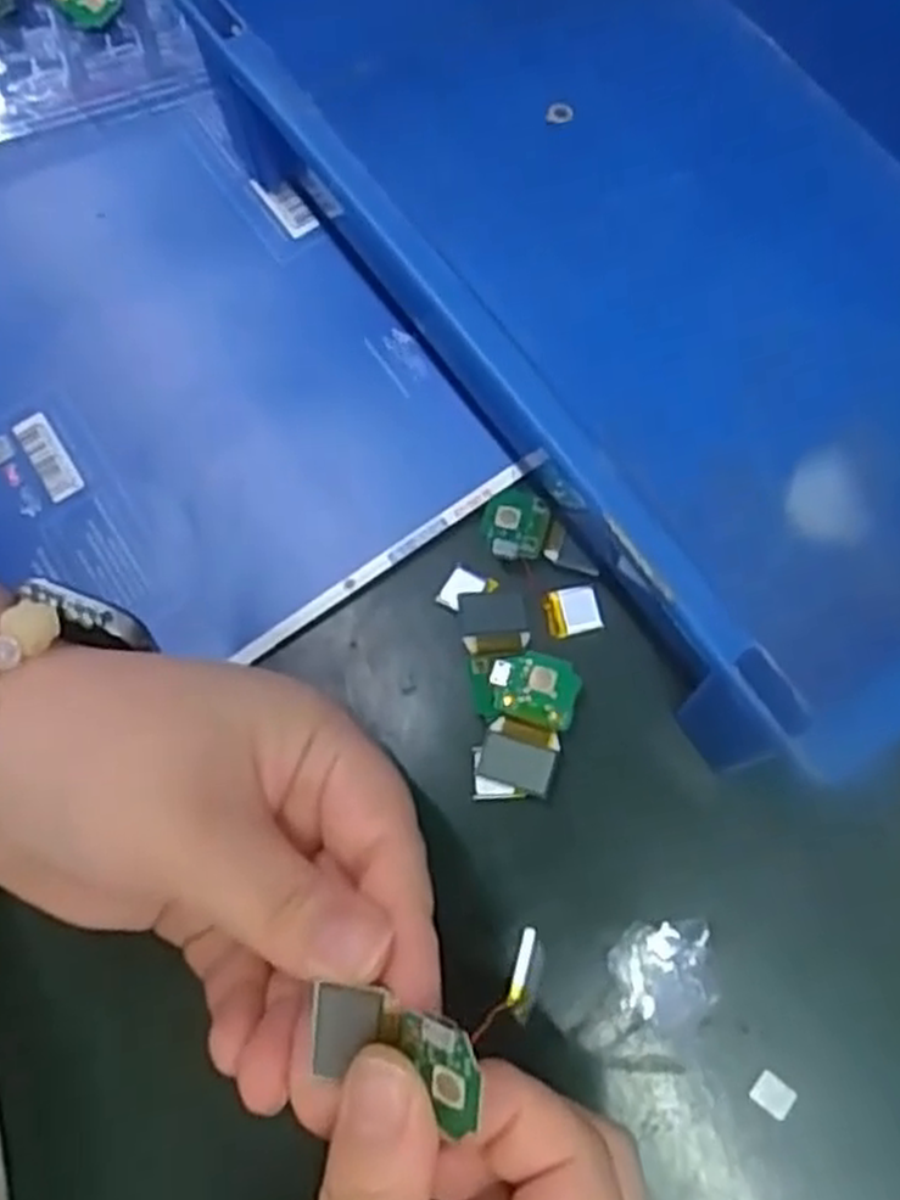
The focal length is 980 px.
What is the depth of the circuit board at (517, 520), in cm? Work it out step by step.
Opposite edges: (517, 486), (516, 562)
Physical size ≈ 2.4 cm
Apparent size = sqrt((517 - 516)^2 + (562 - 486)^2) = 76 px
Depth = focal length * physical size / apparent size = 980 * 2.4 / 76 = 30.9 cm
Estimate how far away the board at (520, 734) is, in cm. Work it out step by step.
Opposite edges: (526, 650), (526, 798)
Physical size ≈ 4.3 cm
Apparent size = 798 - 650 = 148 px
Depth = focal length * physical size / apparent size = 980 * 4.3 / 148 = 28.5 cm
